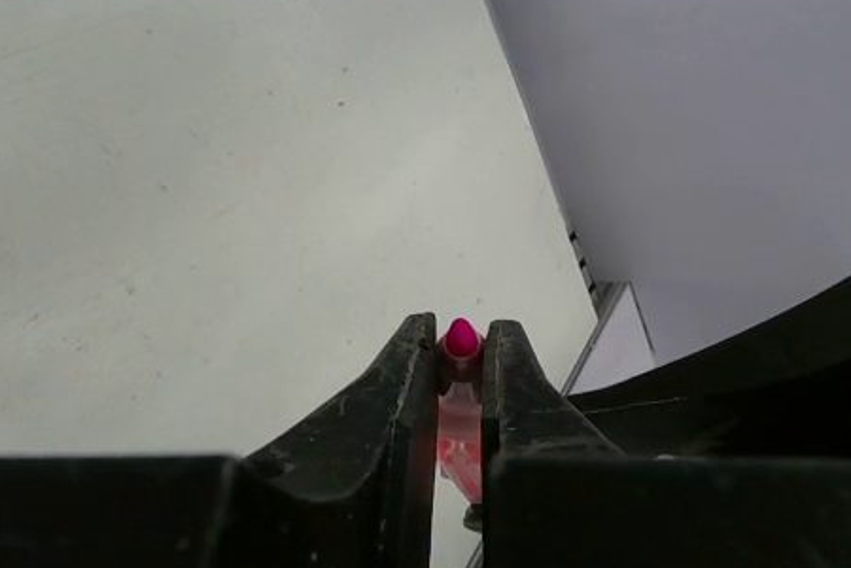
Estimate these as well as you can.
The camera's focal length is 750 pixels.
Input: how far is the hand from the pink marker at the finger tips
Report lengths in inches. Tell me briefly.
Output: 1.0 inches.
